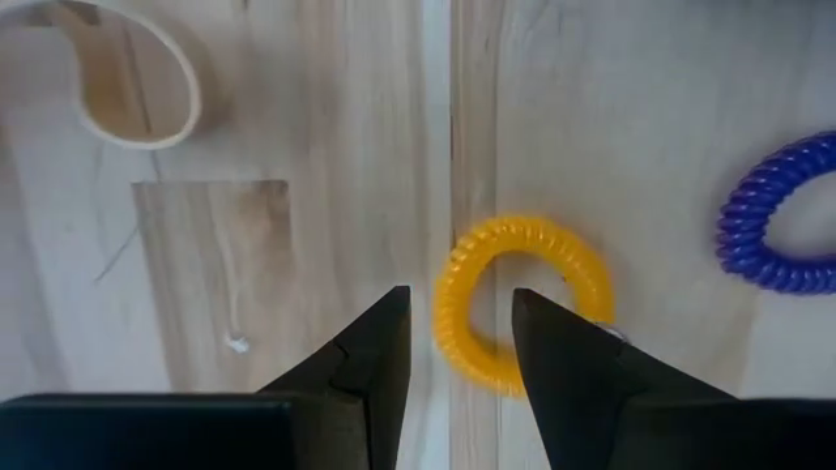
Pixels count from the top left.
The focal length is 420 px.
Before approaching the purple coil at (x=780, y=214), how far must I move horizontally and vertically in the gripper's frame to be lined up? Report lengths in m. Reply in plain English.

Aligning the claw with the purple coil at (x=780, y=214) in gripper coordinates takes 0.088 metres right and 0.022 metres up.

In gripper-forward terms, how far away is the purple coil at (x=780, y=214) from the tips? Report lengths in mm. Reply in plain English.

The approach-axis offset between the TCP and the purple coil at (x=780, y=214) is 13 millimetres.

